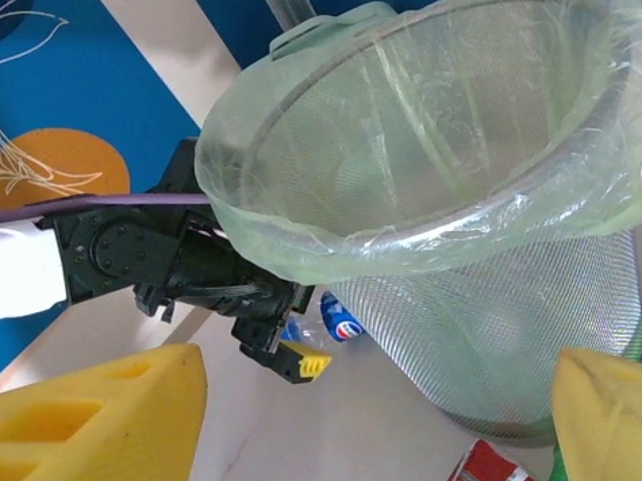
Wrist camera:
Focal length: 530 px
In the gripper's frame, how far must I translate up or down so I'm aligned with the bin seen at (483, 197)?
4.4 centimetres down.
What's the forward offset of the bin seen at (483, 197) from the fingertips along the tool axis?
14.6 centimetres.
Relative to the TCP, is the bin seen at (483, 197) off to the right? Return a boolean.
True
